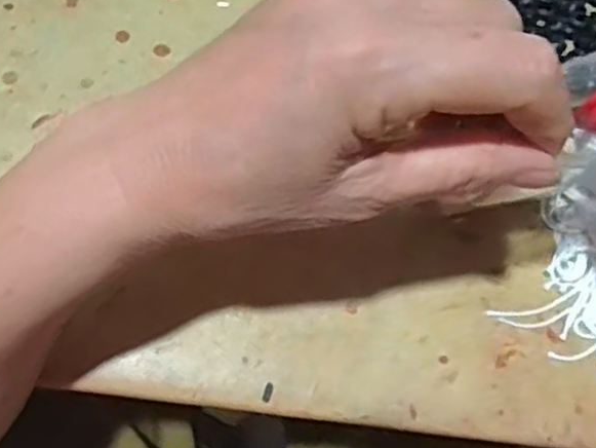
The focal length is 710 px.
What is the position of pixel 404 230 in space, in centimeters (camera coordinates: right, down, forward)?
(4.7, 0.2, 33.0)

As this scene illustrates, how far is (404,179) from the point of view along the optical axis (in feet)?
0.69

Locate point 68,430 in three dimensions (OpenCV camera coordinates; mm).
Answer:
(-133, 118, 412)

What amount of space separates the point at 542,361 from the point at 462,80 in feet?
0.58

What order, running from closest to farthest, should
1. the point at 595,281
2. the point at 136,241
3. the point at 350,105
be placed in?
1. the point at 350,105
2. the point at 136,241
3. the point at 595,281

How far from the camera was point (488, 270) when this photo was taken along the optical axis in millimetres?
329

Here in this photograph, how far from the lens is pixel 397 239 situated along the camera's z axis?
0.33 m

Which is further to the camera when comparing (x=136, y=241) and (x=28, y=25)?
(x=28, y=25)

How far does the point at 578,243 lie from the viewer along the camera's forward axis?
0.33 meters

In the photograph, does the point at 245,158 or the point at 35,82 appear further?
the point at 35,82

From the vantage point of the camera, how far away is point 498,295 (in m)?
0.32

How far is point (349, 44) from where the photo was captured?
17.8cm

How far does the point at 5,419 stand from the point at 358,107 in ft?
0.62

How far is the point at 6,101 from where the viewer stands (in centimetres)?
32.4

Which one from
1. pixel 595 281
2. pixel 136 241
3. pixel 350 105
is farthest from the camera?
pixel 595 281

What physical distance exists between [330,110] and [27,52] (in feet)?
0.70

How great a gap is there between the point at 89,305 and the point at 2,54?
0.13m

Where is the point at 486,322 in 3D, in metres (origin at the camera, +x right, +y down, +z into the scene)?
(0.079, 0.041, 0.319)

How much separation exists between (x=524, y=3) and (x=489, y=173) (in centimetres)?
18.5

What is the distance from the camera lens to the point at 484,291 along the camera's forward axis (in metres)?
0.32

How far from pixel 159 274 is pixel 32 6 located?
5.98 inches

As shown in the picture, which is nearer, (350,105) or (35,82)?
(350,105)

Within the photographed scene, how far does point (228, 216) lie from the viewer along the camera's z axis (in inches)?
8.05
